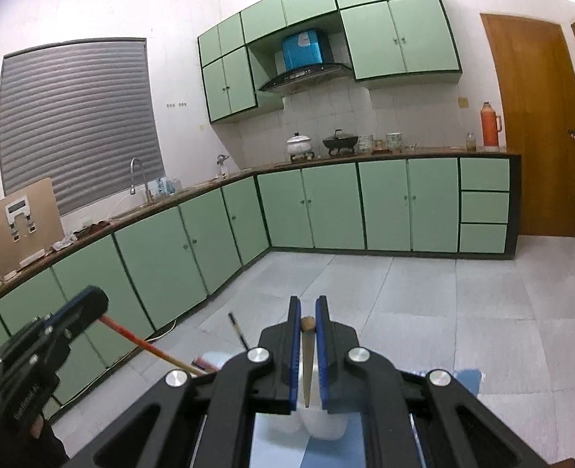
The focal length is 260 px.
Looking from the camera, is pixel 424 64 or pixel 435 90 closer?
pixel 424 64

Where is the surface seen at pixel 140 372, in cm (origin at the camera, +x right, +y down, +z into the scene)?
(-86.6, 78.4, 118.4)

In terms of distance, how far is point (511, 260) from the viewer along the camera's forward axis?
1.376 m

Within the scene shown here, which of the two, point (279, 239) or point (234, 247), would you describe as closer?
point (234, 247)

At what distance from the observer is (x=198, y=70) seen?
7.341ft

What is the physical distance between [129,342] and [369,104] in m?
2.564

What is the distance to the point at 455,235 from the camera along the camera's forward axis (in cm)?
157.3

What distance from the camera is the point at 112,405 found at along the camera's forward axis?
931mm

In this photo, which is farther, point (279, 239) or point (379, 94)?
point (279, 239)

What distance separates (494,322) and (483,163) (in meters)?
0.994

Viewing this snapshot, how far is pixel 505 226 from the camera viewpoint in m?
1.334

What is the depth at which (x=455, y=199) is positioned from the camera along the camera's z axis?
1487 millimetres

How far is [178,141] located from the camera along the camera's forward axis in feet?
7.143

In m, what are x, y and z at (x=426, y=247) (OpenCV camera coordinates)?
(1.015, 0.099, 1.735)

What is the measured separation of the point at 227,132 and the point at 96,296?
2846 mm

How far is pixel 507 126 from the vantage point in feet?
4.724

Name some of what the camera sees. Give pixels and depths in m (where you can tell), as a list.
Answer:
- plain wooden chopstick (307, 363)
- dark chopstick (236, 329)
- red stick (145, 344)
- holder (324, 425): 0.308 m

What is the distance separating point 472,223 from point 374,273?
0.796 meters
